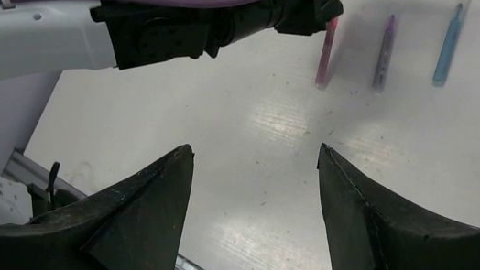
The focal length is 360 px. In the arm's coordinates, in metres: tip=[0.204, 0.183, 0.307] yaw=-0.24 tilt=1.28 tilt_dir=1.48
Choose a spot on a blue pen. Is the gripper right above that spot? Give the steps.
Blue pen: pixel (443, 66)
Spot straight below the gripper: (387, 213)
Offset right in the image ≈ 0.083 m
Offset up in the image ≈ 0.159 m
Image right, in the arm's axes = (cos(yaw), sin(yaw)) = (cos(-0.24), sin(-0.24)) = (0.971, -0.238)
Image up, in the arm's axes = (-sin(yaw), cos(yaw)) = (0.238, 0.971)
Move = offset right × image right + offset up × image up = 0.083 × (0.971, -0.238) + 0.159 × (0.238, 0.971) = (0.118, 0.135) m
Target = tip + move = (0.204, 0.183) + (0.118, 0.135) = (0.322, 0.318) m
Length of the move = √(0.118² + 0.135²) = 0.179 m
Lined up (within 0.02 m)? 0.179 ≥ 0.02, so no
